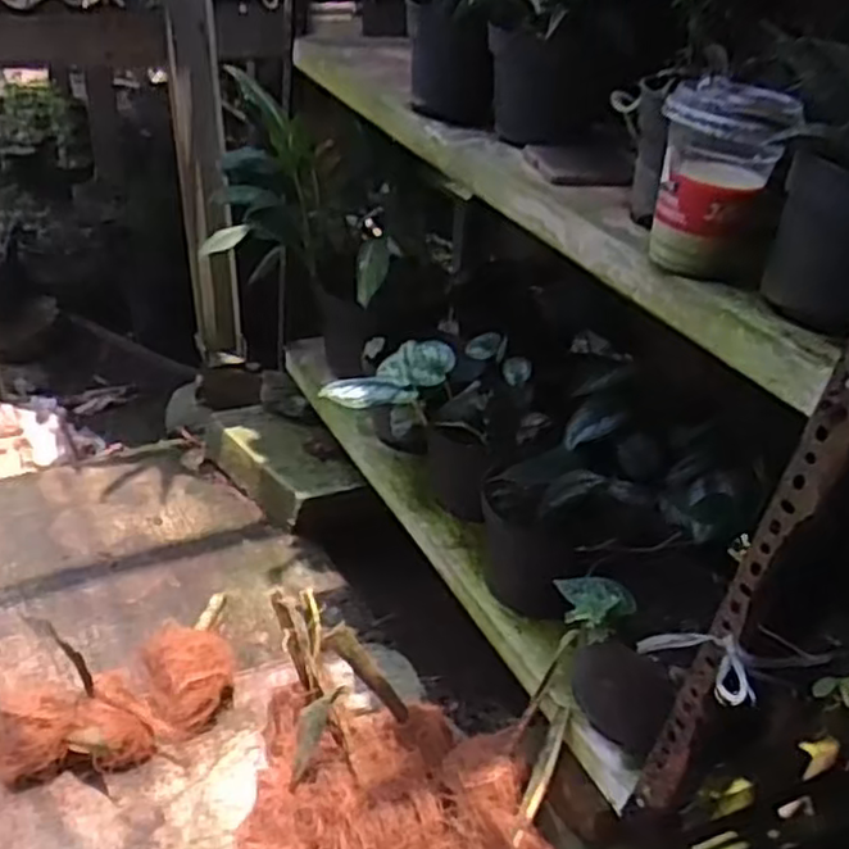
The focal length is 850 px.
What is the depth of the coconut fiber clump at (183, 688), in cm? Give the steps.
Endpoints: (187, 625), (187, 739)
Physical size ≈ 13.3 cm
Size in the image = 739 - 625 = 114 px
Depth = focal length · physical size / size in the image = 850 · 13.3 / 114 = 99.2 cm
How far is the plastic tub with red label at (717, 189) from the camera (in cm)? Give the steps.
Endpoints: (727, 77), (727, 279)
Physical size ≈ 14.0 cm
Size in the image = 279 - 77 = 202 px
Depth = focal length · physical size / size in the image = 850 · 14.0 / 202 = 58.9 cm
